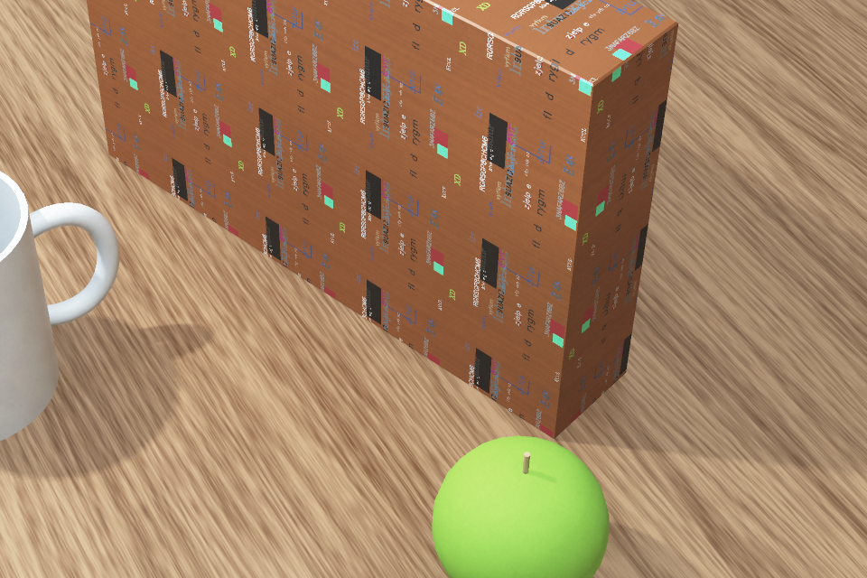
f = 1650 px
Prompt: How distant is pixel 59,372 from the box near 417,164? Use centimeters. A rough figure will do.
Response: roughly 20 centimetres

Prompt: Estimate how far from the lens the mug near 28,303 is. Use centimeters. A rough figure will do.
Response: It's roughly 70 centimetres from the lens.

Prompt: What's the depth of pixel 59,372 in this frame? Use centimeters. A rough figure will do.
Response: Around 75 centimetres.

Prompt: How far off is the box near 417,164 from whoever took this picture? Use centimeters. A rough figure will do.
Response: It's 69 centimetres away.

